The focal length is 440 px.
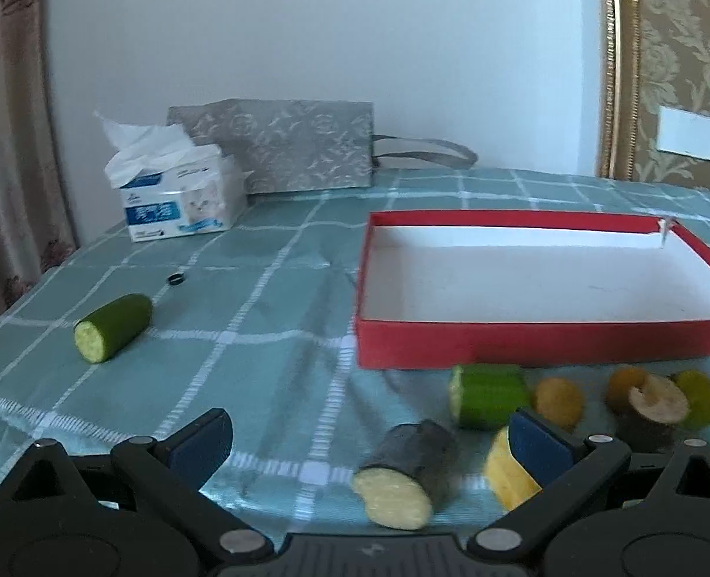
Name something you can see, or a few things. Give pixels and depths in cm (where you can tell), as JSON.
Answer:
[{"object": "tissue box", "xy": [178, 199], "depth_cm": 45.6}, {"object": "shallow red tray", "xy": [551, 336], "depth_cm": 22.8}, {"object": "small black ring", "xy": [176, 278]}, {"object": "cucumber chunk", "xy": [487, 404], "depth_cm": 18.9}]

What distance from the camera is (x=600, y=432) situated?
0.635 feet

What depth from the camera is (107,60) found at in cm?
80.4

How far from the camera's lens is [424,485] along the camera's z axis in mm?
147

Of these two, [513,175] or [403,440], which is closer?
[403,440]

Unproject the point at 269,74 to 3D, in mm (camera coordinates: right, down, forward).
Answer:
(-175, -432, 799)

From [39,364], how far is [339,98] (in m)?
0.72

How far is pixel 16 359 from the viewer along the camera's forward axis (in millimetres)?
278

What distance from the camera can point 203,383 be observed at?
25.1 cm

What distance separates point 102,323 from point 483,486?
0.26 metres

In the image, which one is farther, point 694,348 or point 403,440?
point 694,348

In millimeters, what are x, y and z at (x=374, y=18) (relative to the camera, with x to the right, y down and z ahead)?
(33, -519, 726)

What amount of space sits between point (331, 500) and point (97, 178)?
106.8 centimetres

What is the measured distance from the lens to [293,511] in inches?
6.67

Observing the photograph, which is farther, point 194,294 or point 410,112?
point 410,112

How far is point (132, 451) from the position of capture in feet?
0.28

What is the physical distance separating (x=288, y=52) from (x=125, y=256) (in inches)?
22.04

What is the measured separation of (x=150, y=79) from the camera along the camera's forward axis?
2.695ft
